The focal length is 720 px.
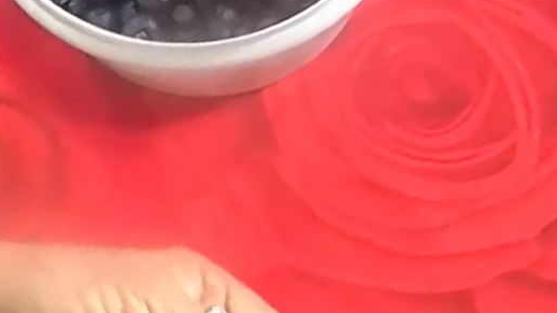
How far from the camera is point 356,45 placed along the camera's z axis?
1.065ft

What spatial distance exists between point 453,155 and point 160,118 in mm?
130

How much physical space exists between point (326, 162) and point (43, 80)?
132 mm

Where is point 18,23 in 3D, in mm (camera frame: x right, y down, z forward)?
(-120, -62, 330)

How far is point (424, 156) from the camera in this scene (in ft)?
1.04

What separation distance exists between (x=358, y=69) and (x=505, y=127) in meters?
0.07

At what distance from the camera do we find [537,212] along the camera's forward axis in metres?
0.31

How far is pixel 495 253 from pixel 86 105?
0.19 metres

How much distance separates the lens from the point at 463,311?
0.30 meters

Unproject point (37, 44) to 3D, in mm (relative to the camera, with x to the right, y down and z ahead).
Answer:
(-110, -51, 325)

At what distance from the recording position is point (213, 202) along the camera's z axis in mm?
312

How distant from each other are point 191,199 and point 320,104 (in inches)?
2.79

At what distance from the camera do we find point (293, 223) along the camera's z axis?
1.021ft

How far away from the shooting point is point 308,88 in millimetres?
322

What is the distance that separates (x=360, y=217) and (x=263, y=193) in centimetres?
4.3

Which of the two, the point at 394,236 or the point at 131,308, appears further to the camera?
the point at 394,236

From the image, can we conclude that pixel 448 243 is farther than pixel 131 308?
Yes

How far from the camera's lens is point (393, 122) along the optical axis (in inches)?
12.58

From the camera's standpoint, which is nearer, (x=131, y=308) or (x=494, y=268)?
(x=131, y=308)

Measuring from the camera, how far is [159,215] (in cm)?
31.0

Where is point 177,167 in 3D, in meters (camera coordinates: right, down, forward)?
(-0.044, 0.005, 0.313)
